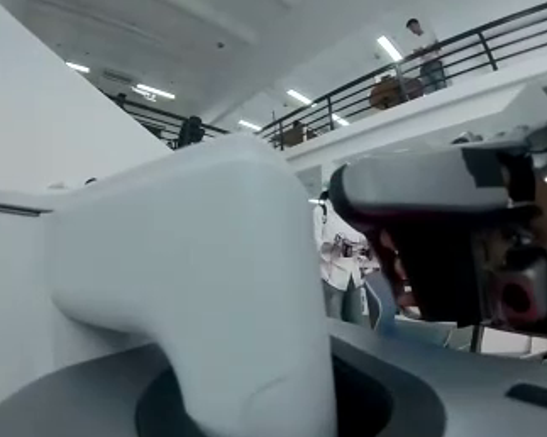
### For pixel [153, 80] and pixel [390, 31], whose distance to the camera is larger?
pixel [153, 80]

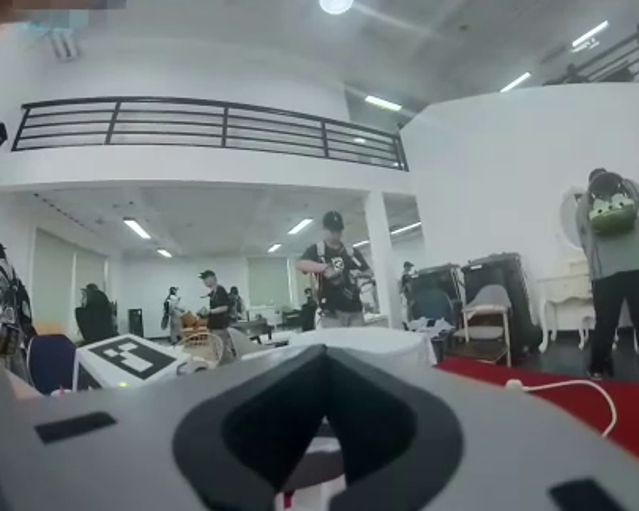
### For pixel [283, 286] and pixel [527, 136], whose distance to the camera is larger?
pixel [283, 286]

